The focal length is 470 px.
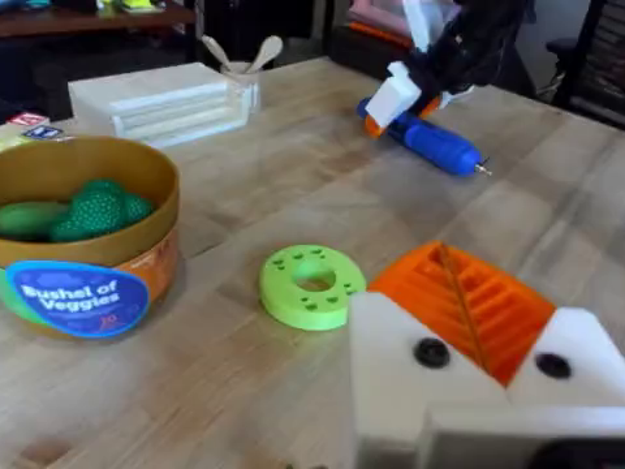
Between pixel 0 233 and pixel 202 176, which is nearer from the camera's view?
pixel 0 233

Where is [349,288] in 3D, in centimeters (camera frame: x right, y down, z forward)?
(3.1, 4.4, 38.7)

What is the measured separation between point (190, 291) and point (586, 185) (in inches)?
21.37

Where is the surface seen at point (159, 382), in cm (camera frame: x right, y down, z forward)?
(-10.3, 10.0, 32.1)

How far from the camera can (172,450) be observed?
0.28 metres

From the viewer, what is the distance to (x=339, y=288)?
0.39 m

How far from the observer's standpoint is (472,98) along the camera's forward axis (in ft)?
2.83

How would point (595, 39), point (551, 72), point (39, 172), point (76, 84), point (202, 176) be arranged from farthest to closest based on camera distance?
1. point (551, 72)
2. point (595, 39)
3. point (76, 84)
4. point (202, 176)
5. point (39, 172)

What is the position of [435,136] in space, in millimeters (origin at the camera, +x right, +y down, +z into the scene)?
(159, -127, 610)

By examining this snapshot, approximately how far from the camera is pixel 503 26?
52.3 cm

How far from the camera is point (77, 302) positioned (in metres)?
0.30

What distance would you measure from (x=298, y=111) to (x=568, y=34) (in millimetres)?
2009

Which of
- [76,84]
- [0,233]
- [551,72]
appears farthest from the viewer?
[551,72]

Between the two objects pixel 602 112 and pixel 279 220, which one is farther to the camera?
pixel 602 112

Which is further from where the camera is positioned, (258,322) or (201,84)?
(201,84)

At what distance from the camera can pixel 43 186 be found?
14.78 inches

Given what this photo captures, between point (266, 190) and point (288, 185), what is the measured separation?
0.093ft

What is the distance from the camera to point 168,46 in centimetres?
325.4

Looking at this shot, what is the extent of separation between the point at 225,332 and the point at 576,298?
0.33 metres

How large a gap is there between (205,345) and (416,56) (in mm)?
442

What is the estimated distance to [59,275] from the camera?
0.29m

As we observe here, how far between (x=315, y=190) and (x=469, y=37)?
24.8cm

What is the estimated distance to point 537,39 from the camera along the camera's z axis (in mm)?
2238
